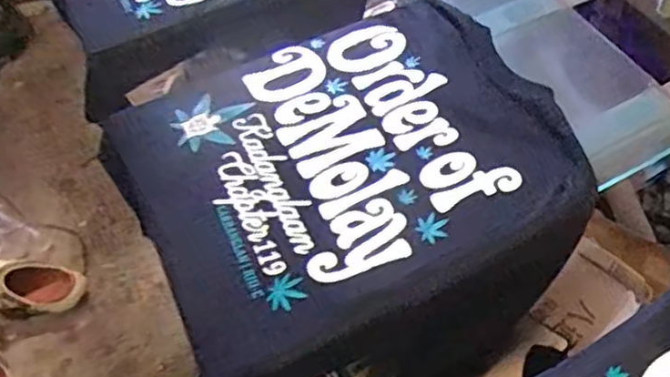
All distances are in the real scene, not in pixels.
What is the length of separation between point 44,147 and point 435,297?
2.039 meters

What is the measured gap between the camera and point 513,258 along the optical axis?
68.5 cm

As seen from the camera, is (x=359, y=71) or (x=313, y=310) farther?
(x=359, y=71)

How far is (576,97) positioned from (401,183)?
345 millimetres

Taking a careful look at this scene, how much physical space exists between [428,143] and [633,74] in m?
0.344

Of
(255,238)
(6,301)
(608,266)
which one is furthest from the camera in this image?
(6,301)

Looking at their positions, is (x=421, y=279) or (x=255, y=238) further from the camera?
(x=255, y=238)

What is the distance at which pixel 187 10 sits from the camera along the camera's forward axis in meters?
1.082

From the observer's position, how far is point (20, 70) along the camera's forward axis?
2614mm

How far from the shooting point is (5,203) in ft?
7.207

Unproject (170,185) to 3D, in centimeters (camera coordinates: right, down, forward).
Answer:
(-18.1, -0.4, 82.1)

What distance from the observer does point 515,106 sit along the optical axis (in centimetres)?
78.3

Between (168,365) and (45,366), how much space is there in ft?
0.991

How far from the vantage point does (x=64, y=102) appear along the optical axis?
247.6cm

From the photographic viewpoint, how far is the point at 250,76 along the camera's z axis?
906 mm

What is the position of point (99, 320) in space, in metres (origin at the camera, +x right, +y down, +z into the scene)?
(-0.583, 0.338, 1.885)

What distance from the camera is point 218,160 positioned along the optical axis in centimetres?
82.1

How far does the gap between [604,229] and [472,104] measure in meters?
0.528

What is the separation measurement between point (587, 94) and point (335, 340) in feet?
1.712

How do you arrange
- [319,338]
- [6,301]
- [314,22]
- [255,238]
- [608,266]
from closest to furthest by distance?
[319,338] < [255,238] < [608,266] < [314,22] < [6,301]

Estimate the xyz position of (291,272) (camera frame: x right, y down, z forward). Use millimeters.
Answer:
(-39, 86, 703)

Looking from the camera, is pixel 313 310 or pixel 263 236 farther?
pixel 263 236

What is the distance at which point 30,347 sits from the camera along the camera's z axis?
187.6cm
